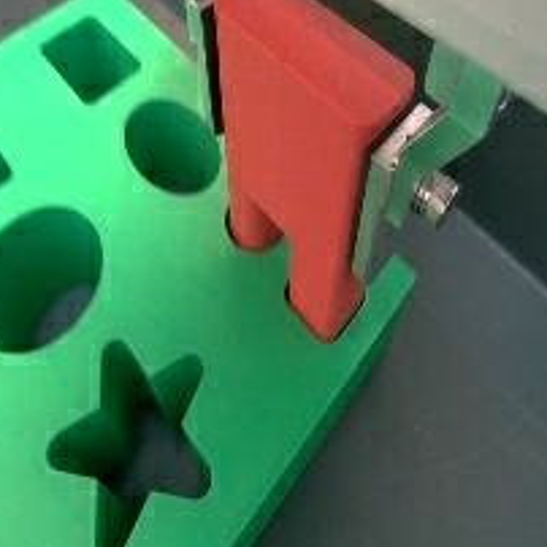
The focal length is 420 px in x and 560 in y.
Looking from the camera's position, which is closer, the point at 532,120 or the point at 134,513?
the point at 134,513

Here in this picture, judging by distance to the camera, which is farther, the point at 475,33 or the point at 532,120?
the point at 532,120

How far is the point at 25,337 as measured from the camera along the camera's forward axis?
0.207 metres

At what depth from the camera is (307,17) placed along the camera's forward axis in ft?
0.396

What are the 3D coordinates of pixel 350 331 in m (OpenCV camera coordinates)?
(0.030, 0.017, 0.164)

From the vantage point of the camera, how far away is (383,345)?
194 millimetres

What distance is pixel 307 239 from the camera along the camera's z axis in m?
0.140

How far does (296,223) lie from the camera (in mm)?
141

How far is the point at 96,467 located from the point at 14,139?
0.403 feet

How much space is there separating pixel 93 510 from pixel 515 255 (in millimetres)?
228

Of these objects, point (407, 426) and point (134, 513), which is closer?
point (134, 513)

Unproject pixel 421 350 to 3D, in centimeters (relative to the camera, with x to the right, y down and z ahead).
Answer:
(7.5, 2.9, 21.5)

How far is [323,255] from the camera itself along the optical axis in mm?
138

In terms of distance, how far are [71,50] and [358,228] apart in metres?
0.207

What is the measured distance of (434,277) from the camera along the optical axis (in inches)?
9.15

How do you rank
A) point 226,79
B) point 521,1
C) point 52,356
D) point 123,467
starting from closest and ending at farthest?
point 521,1 < point 226,79 < point 52,356 < point 123,467

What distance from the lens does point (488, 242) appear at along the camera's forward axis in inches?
9.54

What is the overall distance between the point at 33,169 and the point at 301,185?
5.39 inches

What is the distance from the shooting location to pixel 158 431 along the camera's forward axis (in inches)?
7.69

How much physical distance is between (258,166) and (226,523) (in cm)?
8.8

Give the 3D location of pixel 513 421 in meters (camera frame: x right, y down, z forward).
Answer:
(0.115, 0.053, 0.202)

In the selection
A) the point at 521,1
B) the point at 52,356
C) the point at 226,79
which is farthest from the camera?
the point at 52,356

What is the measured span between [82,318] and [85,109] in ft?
0.296
